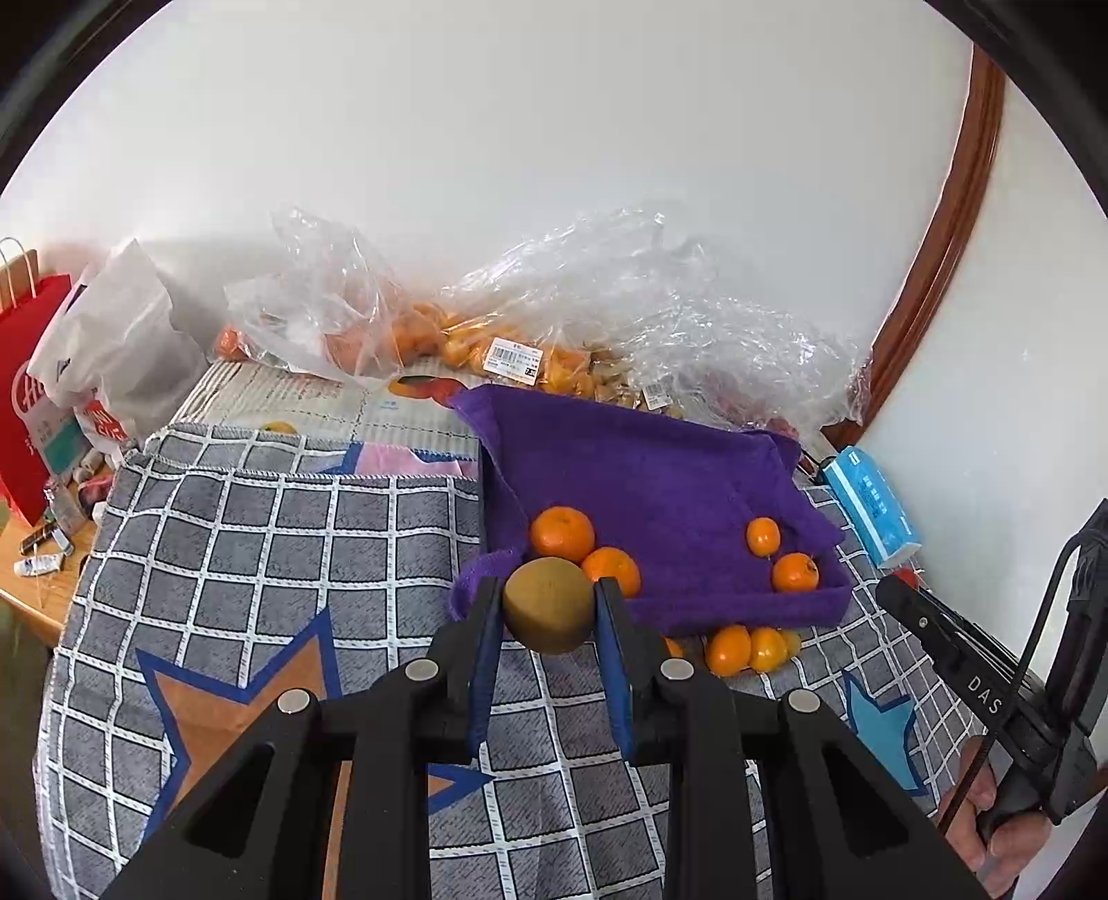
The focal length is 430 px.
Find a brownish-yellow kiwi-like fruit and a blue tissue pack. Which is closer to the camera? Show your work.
Brownish-yellow kiwi-like fruit: at (548, 595), depth: about 10.7 cm
Blue tissue pack: at (852, 476), depth: about 43.9 cm
Depths: 10.7 < 43.9
Closer to the camera: brownish-yellow kiwi-like fruit
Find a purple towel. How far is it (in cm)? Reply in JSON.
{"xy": [671, 491], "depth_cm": 37.7}
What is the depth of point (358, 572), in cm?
23.6
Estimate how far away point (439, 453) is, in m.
0.331
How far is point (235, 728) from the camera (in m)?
0.142
